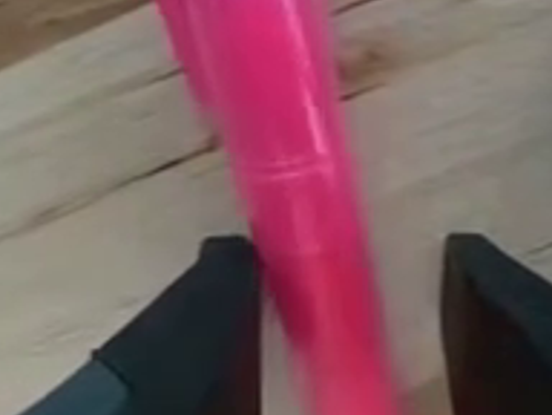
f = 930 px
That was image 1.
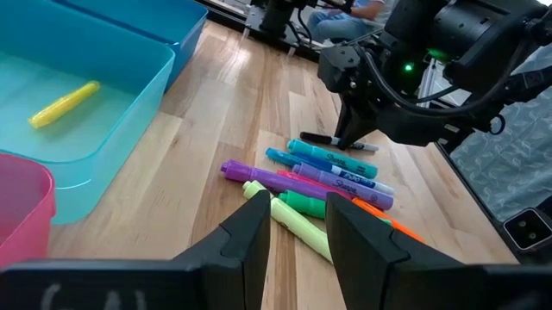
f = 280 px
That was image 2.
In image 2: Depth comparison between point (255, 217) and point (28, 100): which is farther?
Point (28, 100) is the farther one.
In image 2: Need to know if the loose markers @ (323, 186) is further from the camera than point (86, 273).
yes
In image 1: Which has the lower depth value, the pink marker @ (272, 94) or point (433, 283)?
The pink marker @ (272, 94), I think.
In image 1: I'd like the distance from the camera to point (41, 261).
It's 11.0 cm away.
